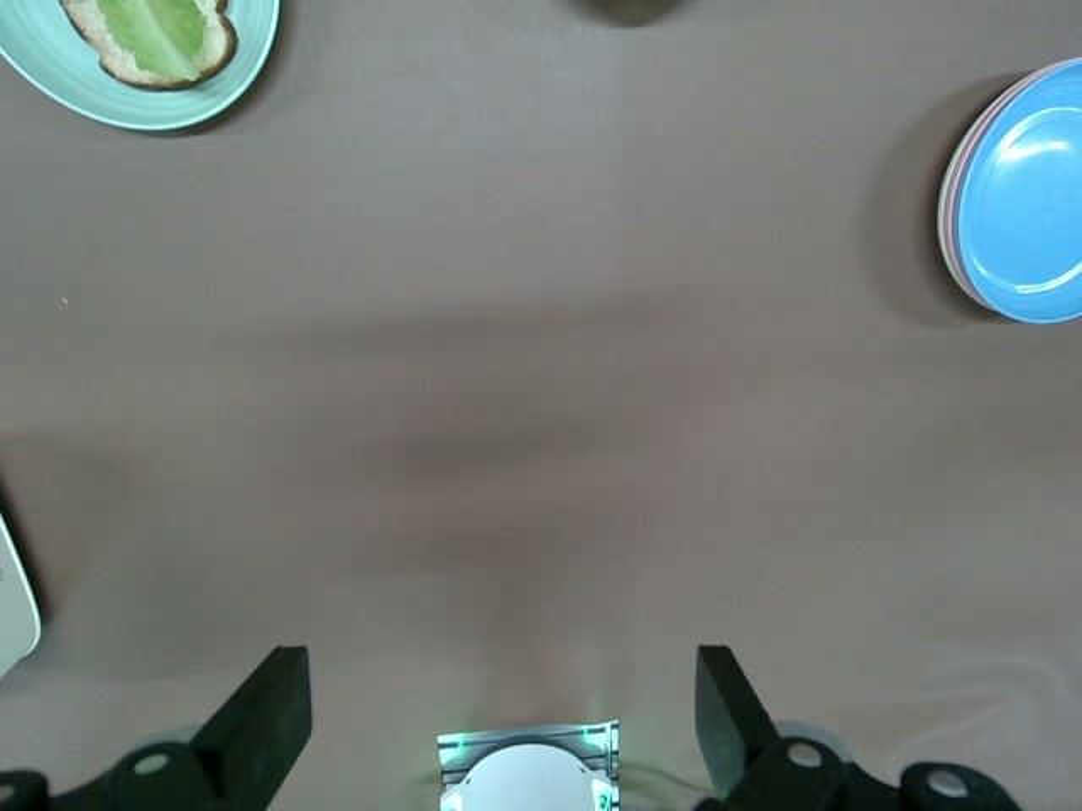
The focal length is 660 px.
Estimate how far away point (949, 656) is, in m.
0.712
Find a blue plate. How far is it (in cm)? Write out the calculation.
Position in the image: (1020, 198)
Edges: (1019, 95), (1019, 320)
Apparent span = 320 - 95 = 225 px
Actual span ≈ 18.1 cm
Distance = focal length · actual span / apparent span = 660 · 18.1 / 225 = 53.1 cm
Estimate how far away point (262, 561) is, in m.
0.601
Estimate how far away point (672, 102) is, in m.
0.498
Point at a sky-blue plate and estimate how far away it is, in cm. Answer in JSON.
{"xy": [43, 46], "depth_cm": 43.4}
